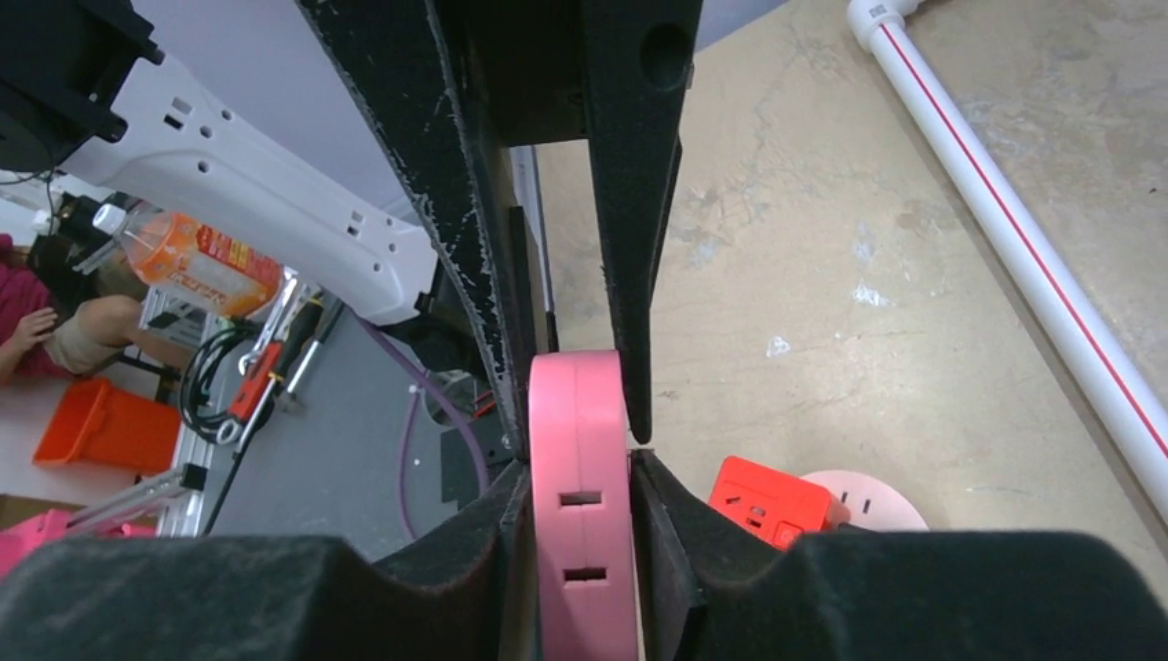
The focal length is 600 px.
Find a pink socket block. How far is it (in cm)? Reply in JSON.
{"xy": [577, 398], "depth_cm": 10.6}
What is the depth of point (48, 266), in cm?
167.7
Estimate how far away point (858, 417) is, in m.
0.385
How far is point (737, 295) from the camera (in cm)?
46.5
